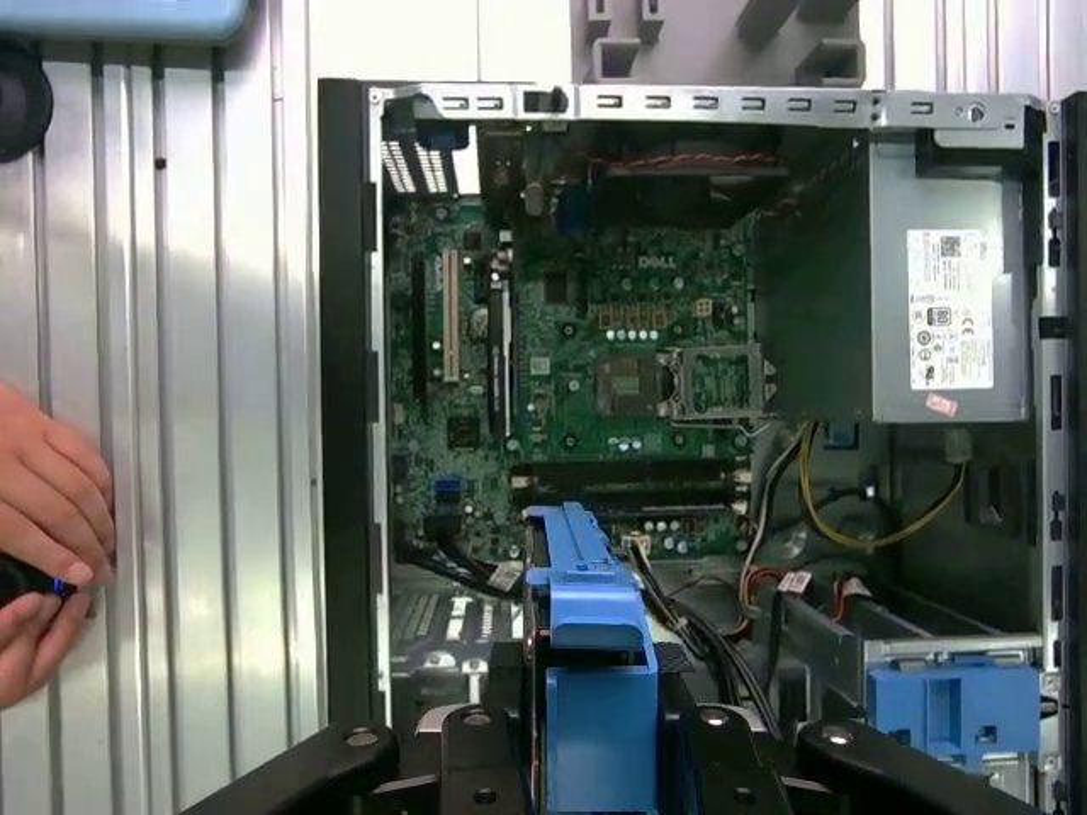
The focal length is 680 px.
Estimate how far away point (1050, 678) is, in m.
0.323
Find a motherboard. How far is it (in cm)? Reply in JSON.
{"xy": [583, 369], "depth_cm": 45.7}
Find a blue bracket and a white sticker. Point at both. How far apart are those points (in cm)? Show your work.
Blue bracket: pixel (972, 708), depth ≈ 31.5 cm
White sticker: pixel (957, 264), depth ≈ 32.6 cm
Gap in the image plane ≈ 21.3 cm
Depth gap = 32.6 - 31.5 = 1.1 cm
Total distance = √(gap in the image plane² + depth gap²) = √(21.3² + 1.1²) = 21.3 cm
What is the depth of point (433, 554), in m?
0.414
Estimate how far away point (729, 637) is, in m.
0.431
